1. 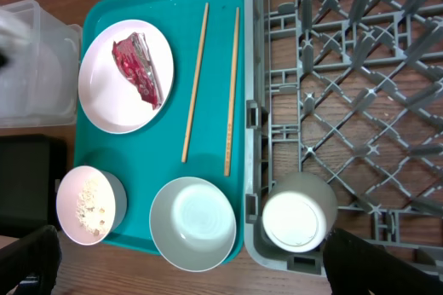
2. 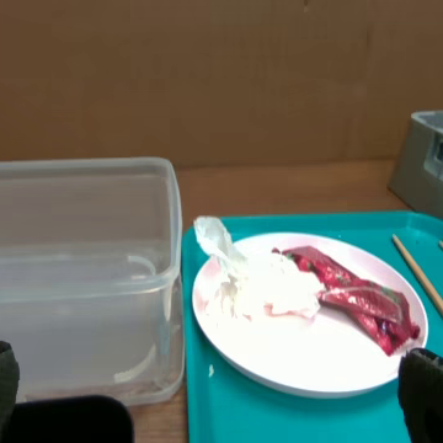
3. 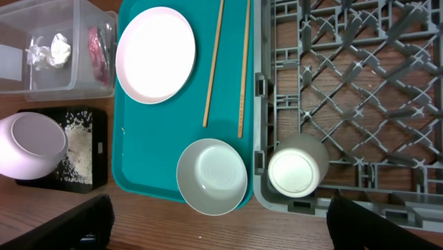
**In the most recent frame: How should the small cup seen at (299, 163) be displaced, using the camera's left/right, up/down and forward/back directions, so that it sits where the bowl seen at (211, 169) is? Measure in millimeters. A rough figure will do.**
left by 99, down by 36, forward by 152

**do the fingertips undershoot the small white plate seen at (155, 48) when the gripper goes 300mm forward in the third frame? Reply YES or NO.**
YES

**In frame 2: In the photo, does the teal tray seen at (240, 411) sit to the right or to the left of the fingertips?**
right

